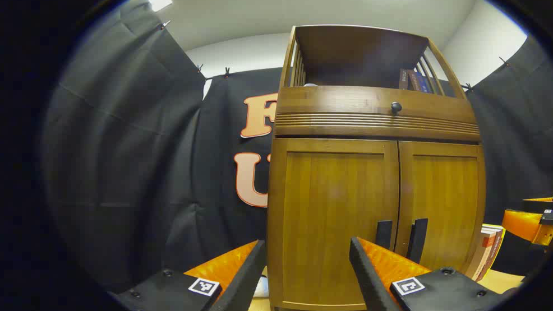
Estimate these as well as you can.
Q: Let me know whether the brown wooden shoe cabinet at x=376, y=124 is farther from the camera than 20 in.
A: nope
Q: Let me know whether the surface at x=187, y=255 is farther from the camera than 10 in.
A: yep
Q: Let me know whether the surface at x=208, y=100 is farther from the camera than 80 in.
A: nope
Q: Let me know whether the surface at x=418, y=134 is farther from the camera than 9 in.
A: yep
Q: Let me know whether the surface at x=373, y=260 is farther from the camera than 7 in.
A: nope
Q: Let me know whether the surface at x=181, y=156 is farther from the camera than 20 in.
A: yep
